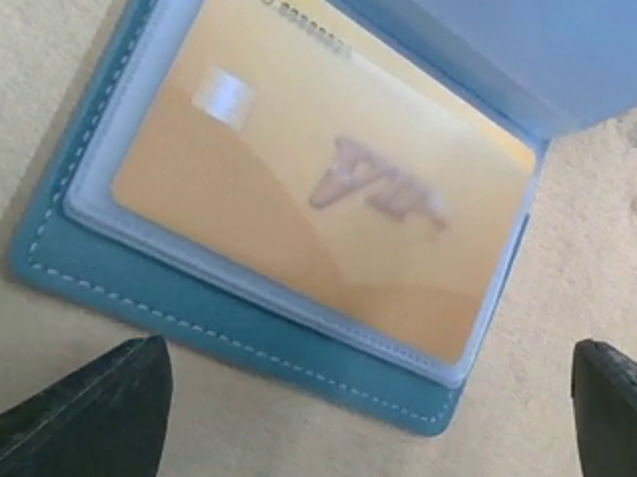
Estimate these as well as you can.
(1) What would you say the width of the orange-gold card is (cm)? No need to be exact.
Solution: ~5 centimetres.
